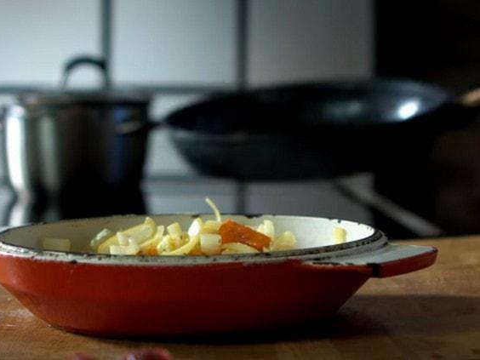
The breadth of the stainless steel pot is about 20cm.
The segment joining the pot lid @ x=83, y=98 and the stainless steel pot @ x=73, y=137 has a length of 6cm.
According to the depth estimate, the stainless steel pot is 237cm from the camera.
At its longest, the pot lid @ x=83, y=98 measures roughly 17cm.
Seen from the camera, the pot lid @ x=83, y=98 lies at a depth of 238cm.
